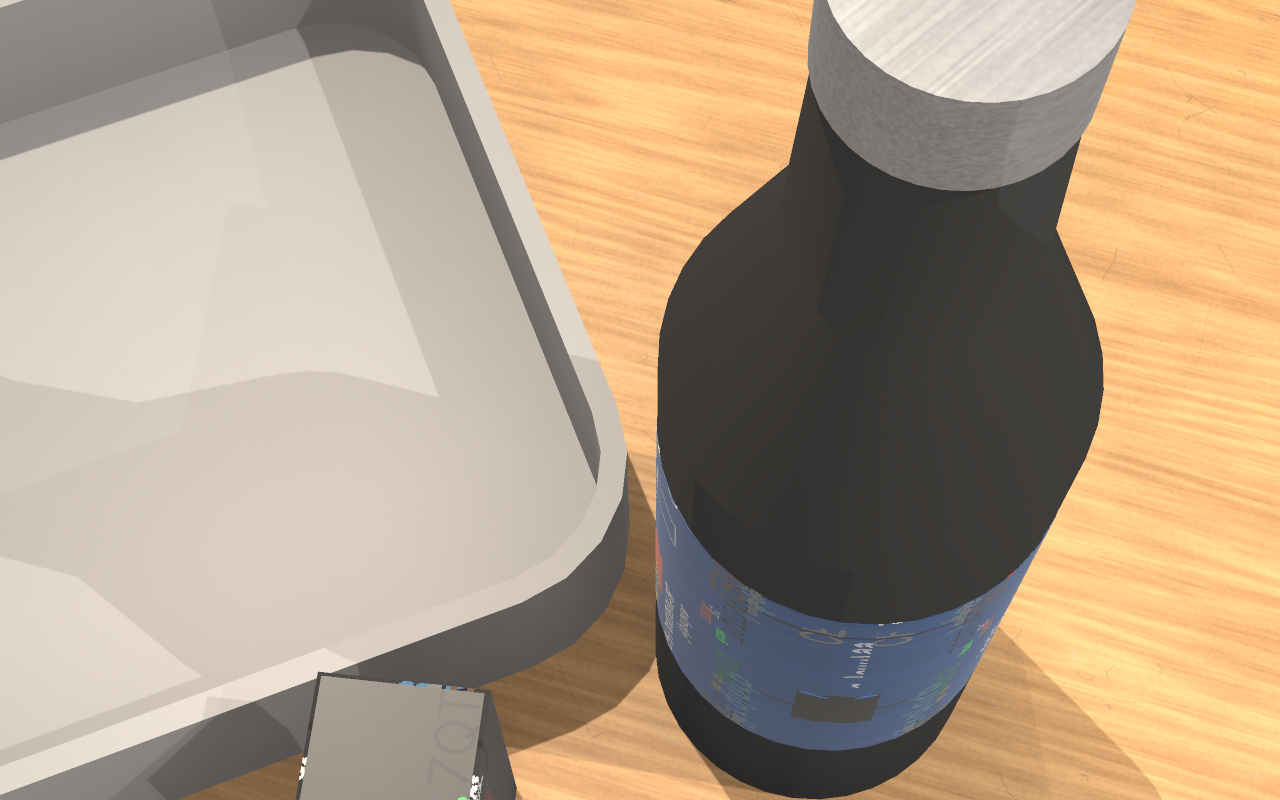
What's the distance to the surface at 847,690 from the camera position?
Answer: 32.8 centimeters
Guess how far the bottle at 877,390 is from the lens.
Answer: 24.9 centimeters
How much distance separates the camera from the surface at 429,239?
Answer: 44.5 centimeters
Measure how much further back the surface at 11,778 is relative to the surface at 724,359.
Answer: 9.6 centimeters
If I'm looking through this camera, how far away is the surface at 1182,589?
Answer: 41.8 centimeters
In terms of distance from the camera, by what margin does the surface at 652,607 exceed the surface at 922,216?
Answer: 20.0 centimeters
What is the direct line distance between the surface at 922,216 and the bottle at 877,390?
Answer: 3.7 centimeters
